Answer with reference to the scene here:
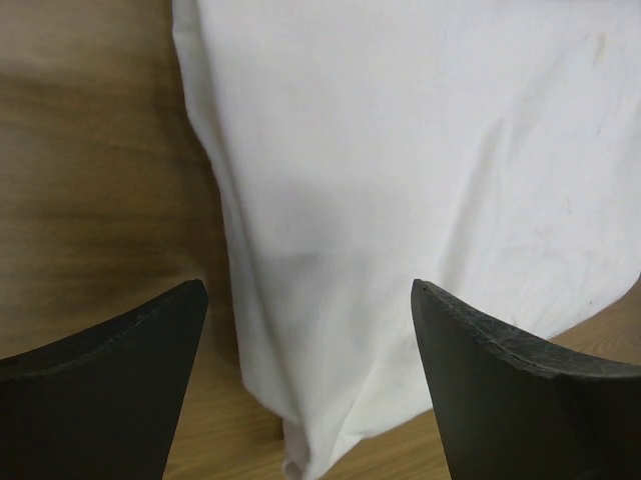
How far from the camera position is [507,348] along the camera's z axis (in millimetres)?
82

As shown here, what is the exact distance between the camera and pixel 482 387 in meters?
0.087

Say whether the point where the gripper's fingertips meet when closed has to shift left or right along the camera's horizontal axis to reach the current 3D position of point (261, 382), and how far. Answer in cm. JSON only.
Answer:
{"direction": "left", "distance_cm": 2.2}

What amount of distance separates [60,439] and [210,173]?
106mm

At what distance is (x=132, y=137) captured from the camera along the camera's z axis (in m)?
0.137

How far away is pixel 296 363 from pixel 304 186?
0.248 feet

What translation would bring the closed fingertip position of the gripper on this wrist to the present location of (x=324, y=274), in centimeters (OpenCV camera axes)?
(0.6, -0.4, 2.0)

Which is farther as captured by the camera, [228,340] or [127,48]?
[228,340]

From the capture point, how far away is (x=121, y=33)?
0.127 meters

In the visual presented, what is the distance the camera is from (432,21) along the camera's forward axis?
0.169 m

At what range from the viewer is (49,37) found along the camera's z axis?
11.9 cm

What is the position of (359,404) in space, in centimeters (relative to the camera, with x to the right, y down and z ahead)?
(1.8, 8.1, 19.8)

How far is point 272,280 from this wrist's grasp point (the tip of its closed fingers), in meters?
0.018

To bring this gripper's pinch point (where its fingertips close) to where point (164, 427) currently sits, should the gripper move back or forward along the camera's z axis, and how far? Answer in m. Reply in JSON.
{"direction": "back", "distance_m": 0.036}

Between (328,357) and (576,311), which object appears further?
(576,311)

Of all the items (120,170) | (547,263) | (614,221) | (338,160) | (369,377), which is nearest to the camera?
(120,170)

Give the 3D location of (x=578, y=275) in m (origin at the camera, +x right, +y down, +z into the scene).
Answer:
(0.173, 0.020, 0.263)

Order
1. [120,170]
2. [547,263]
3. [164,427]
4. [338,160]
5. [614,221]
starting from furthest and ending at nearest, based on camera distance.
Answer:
[614,221]
[547,263]
[338,160]
[120,170]
[164,427]

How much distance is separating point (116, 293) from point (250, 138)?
79 millimetres

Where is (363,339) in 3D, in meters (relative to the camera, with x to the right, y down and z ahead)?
(0.019, 0.044, 0.184)

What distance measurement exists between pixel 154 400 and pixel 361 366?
10.3 centimetres

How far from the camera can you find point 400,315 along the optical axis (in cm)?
19.6

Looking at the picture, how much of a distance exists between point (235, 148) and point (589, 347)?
40.4 cm

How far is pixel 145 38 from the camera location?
0.131 meters

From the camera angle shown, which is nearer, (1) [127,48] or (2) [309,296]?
(1) [127,48]

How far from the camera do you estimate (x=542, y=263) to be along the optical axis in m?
0.244

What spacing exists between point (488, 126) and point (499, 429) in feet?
0.532
